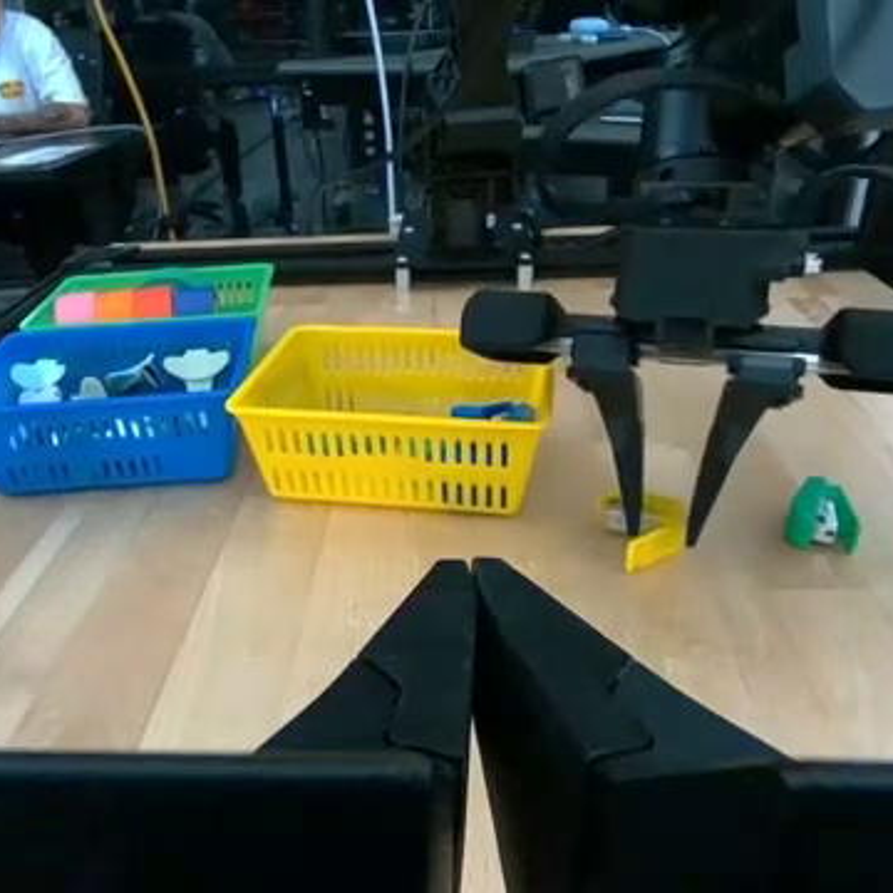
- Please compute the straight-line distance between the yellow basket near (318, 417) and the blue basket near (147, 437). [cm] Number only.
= 9.9
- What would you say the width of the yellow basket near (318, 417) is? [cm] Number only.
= 14.8
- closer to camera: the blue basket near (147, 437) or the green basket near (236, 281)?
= blue basket
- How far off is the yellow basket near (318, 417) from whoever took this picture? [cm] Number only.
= 36.7
